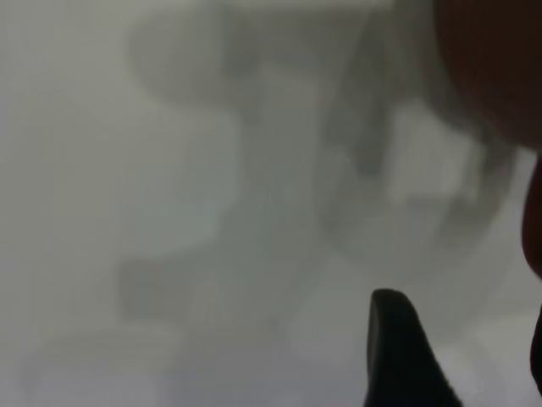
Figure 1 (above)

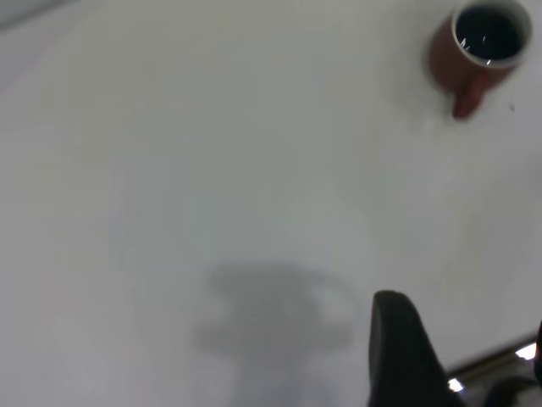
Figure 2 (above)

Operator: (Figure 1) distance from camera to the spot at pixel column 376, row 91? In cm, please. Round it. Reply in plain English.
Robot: From the lens, the spot at pixel column 376, row 91 is about 17 centimetres away.
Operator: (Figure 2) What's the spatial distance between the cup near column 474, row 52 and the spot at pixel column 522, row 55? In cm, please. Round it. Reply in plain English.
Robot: The distance separating the cup near column 474, row 52 and the spot at pixel column 522, row 55 is roughly 5 centimetres.
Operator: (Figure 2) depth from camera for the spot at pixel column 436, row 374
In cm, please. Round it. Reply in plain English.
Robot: The depth at the spot at pixel column 436, row 374 is 9 centimetres.
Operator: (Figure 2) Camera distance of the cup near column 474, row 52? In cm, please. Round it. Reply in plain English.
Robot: Measured from the camera, the cup near column 474, row 52 is 56 centimetres away.
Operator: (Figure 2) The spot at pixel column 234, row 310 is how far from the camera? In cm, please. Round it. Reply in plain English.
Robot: The camera sees the spot at pixel column 234, row 310 at a depth of 58 centimetres.
